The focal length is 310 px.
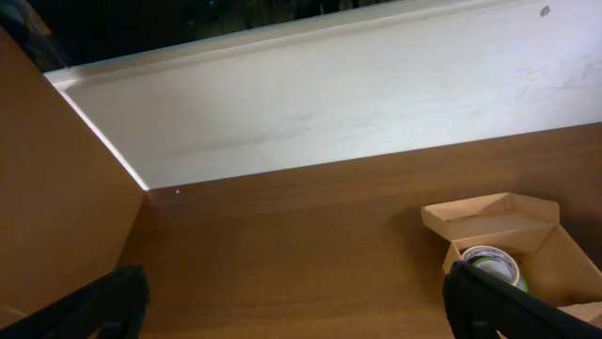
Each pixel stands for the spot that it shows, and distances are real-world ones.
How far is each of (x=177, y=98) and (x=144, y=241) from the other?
0.387 metres

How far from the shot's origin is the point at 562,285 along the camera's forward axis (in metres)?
0.529

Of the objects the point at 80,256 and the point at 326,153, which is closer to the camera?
the point at 80,256

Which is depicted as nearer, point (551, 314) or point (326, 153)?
point (551, 314)

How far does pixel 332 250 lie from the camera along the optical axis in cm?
69.0

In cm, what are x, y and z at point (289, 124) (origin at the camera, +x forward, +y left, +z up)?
(78.6, 3.2, 11.6)

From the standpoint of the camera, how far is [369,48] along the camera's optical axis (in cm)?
65.0

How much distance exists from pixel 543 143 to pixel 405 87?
0.422 m

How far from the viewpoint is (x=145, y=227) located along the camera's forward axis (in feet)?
2.740

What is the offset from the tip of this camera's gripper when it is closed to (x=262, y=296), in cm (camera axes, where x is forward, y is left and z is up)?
(55.0, 8.1, -23.3)

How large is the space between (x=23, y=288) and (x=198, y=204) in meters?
0.398

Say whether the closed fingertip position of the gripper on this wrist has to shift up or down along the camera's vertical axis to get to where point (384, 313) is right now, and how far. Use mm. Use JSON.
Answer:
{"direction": "down", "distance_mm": 240}

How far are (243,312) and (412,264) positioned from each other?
1.201 ft

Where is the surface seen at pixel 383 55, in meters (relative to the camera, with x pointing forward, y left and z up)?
(0.661, -0.178, 0.250)

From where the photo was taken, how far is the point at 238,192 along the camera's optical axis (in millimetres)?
866

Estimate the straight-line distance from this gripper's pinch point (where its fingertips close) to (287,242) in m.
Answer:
0.646

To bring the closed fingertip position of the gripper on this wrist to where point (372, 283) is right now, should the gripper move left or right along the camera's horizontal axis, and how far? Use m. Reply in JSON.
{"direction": "right", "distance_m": 0.147}

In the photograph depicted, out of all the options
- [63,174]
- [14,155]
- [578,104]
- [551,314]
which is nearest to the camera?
[551,314]

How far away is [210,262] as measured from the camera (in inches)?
28.47

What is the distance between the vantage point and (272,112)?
757 mm

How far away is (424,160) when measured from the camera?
0.831 meters

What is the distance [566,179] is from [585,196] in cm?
5.4

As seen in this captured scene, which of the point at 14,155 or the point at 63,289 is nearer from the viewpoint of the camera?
the point at 14,155

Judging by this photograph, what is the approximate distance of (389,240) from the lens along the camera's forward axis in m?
0.684

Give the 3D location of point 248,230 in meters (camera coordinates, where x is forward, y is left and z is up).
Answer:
(0.768, 0.133, -0.151)

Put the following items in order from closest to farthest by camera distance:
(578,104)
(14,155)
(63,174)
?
(14,155) < (63,174) < (578,104)

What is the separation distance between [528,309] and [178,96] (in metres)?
0.759
